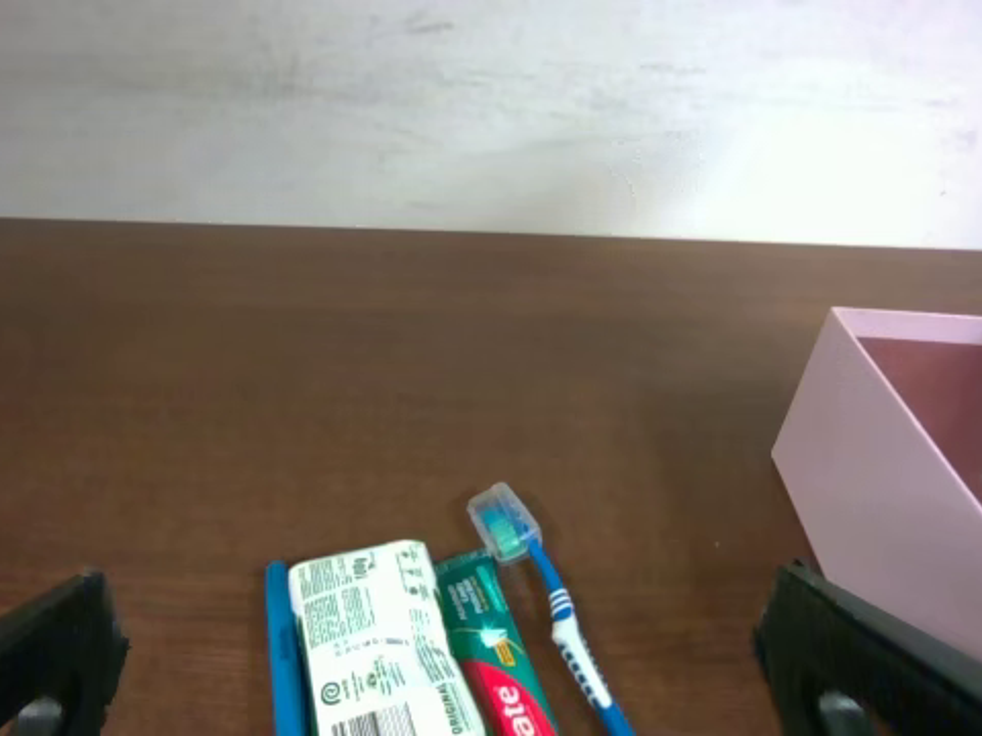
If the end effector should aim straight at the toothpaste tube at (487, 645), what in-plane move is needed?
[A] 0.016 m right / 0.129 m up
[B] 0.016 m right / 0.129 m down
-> [B]
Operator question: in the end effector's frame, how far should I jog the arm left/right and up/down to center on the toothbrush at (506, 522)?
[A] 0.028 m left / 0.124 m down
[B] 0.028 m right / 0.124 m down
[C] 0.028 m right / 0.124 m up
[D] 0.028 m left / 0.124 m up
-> [B]
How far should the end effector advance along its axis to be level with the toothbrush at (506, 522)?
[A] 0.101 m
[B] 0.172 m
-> [B]
